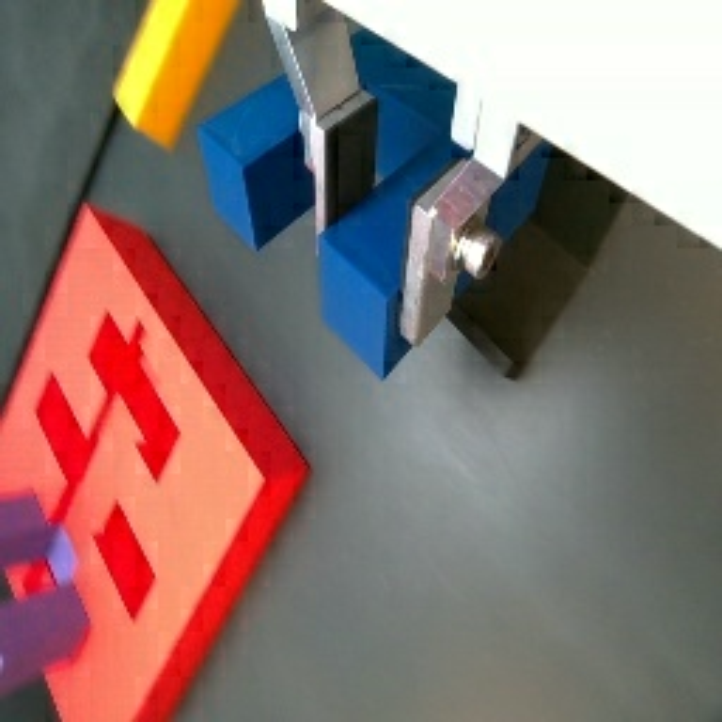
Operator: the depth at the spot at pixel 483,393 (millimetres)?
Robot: 255 mm
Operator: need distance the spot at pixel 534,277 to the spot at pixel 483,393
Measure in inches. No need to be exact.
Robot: 2 in
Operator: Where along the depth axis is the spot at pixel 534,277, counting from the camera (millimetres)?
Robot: 239 mm
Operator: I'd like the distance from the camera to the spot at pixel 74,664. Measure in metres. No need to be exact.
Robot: 0.32 m
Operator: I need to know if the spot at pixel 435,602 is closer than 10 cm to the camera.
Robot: no
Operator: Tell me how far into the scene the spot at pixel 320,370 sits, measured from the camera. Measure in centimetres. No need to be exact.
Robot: 30 cm
